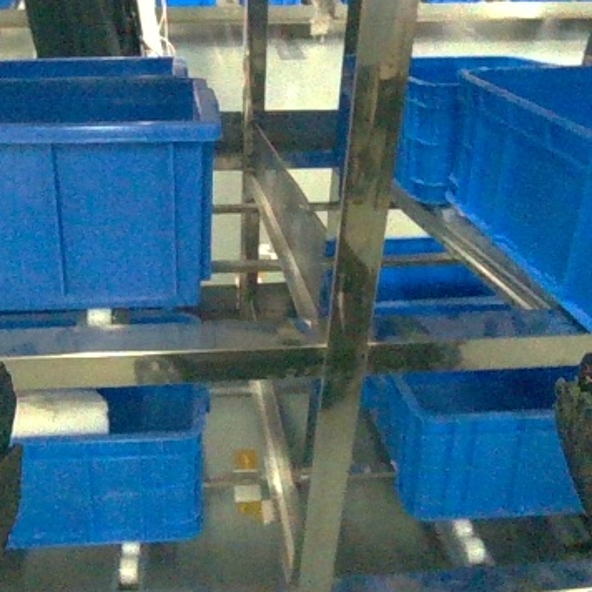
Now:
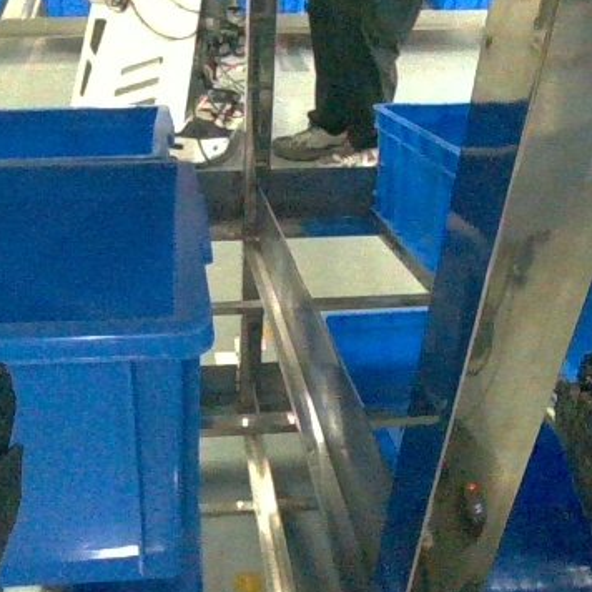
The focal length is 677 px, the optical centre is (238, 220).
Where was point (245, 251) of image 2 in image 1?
[244, 177]
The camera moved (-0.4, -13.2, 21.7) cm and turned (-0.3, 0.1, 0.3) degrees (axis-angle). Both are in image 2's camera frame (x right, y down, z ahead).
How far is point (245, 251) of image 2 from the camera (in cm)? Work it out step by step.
In image 1: (244, 177)
Lens distortion: small
Corrected for the turn = (244, 177) rotated by (0.3, -0.1, -0.3) degrees = (243, 173)
Disparity in y = 173 - 251 = -78 px
Pixels from centre = 173 - 220 = -47 px
Depth = (focal length × move down - pixels from centre × move ahead) / disparity = (677 × (-13.2) - (-47) × 21.7) / (-78) = (-8936.4 - (-1019.9)) / (-78) = -7916.5 / (-78) = 101.5 cm
